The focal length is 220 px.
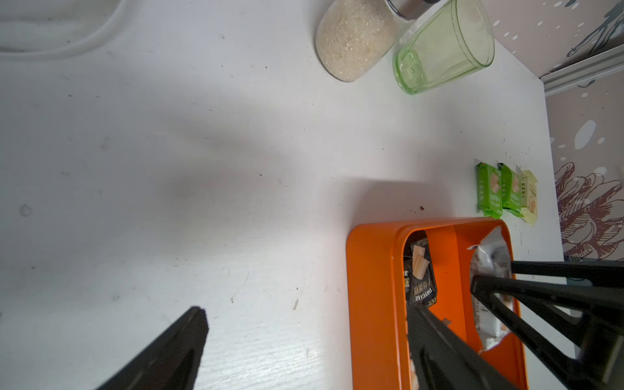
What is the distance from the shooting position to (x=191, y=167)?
0.150 m

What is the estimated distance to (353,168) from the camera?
0.723 ft

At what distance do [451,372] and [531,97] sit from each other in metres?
0.688

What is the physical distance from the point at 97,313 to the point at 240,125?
137 millimetres

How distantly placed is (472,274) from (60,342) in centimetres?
28.6

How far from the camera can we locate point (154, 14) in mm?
149

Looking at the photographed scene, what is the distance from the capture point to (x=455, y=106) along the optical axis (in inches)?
13.06

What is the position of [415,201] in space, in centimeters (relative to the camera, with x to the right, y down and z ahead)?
(12.8, 1.2, 26.1)

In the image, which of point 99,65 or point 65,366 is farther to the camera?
point 99,65

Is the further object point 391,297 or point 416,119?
point 416,119

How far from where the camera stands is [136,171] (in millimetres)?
135

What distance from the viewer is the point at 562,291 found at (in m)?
0.155

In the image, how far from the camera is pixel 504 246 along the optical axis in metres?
0.192

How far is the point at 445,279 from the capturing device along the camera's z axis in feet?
0.887

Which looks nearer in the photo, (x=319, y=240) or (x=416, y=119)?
(x=319, y=240)

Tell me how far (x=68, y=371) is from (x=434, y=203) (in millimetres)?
338

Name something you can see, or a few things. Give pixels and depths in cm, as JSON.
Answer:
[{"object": "white cookie packet", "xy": [489, 266], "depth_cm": 18.9}]

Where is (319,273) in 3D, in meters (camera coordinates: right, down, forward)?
(0.009, 0.067, 0.189)
